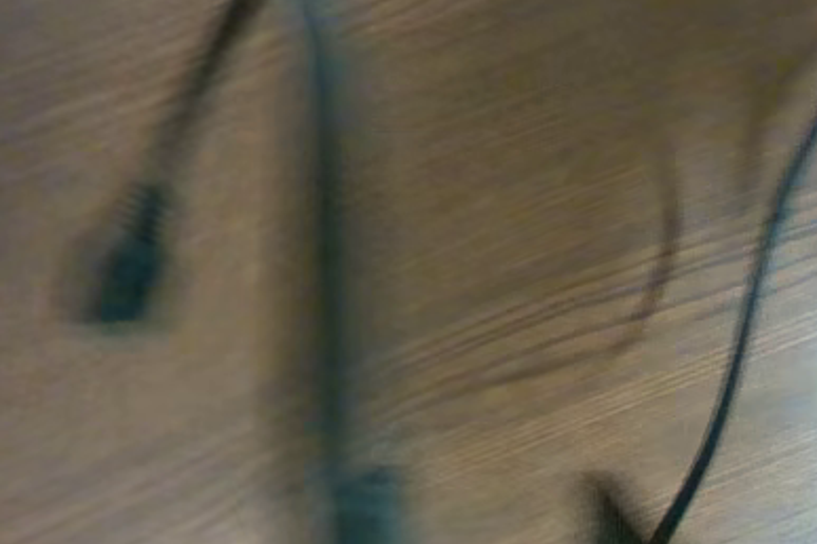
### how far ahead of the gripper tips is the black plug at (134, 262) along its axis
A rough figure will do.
The black plug at (134, 262): 8 inches.

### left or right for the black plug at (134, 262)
Left, as far as I can tell.

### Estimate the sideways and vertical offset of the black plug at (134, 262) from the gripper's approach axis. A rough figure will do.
You'd move 6 inches left and 2 inches down.

